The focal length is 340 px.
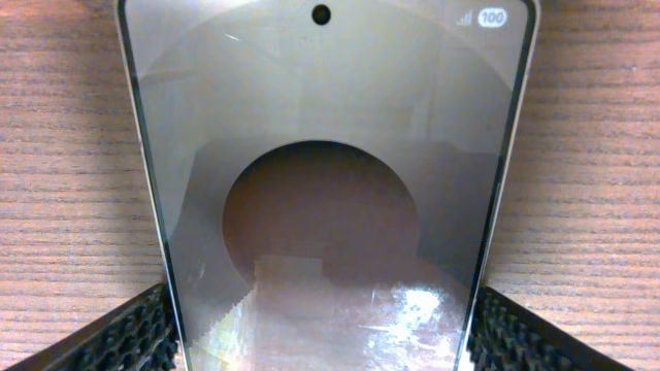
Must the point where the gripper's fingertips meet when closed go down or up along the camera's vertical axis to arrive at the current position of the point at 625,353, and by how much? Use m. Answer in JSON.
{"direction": "down", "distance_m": 0.018}

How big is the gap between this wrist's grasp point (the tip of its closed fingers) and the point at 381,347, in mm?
18

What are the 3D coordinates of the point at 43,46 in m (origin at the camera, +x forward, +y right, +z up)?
(0.071, -0.062, 0.030)

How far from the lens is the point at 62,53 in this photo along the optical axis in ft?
0.234

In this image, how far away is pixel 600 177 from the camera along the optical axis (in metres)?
0.081

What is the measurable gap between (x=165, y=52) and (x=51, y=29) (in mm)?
29

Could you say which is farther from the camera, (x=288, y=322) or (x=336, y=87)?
(x=288, y=322)

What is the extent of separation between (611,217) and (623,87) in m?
0.033

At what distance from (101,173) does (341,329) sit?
0.073 metres

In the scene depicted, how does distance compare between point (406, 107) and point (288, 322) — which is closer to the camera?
point (406, 107)

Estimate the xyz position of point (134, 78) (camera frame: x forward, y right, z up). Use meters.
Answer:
(0.066, -0.039, 0.021)

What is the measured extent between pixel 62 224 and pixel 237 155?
0.055m

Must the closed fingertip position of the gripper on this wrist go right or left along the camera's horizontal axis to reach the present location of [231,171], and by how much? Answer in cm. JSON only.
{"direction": "left", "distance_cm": 2.1}

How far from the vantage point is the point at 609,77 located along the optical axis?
72mm

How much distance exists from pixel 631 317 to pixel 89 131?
0.505 feet

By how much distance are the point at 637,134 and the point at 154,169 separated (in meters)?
0.110

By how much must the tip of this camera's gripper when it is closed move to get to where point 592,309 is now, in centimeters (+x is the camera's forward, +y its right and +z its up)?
(0.0, 7.6, -0.2)

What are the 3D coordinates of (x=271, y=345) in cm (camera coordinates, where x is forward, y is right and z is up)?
(9.2, -1.7, -4.4)

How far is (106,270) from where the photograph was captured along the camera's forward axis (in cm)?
9.2

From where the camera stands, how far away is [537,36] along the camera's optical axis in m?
0.070

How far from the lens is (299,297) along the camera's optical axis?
87mm

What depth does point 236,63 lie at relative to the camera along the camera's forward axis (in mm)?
65

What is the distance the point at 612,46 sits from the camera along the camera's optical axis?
0.070 m

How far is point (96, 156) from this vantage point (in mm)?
80
